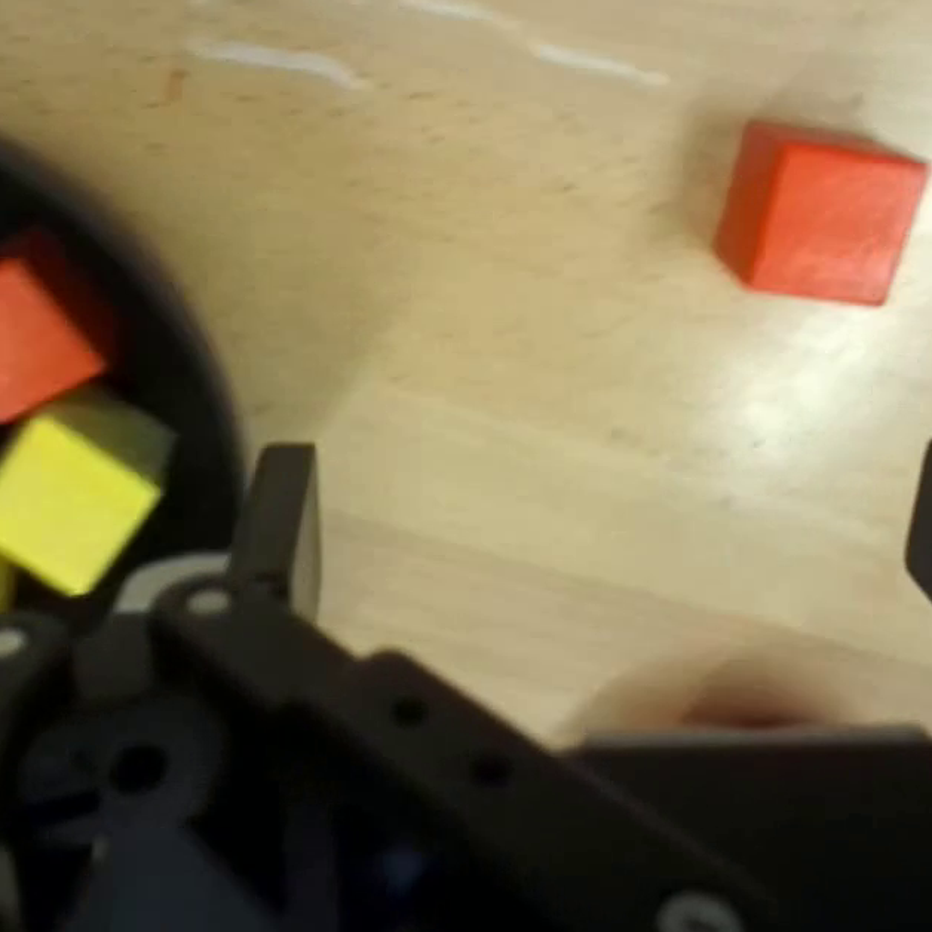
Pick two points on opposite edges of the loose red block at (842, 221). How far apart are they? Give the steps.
Actual size ~ 4.5 cm
Endpoints: (728, 194), (908, 238)
Size in the image = sqrt((908 - 728)**2 + (238 - 194)**2) = 185 px
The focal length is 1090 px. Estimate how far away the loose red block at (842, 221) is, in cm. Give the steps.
Distance from the camera = focal length * actual size / size in the image = 1090 * 4.5 / 185 = 26.5 cm
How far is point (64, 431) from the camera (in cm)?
25.5
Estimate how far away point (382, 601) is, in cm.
33.7
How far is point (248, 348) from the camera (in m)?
0.30
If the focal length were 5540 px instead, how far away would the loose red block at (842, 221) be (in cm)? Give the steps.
Distance from the camera = focal length * actual size / size in the image = 5540 * 4.5 / 185 = 134.8 cm
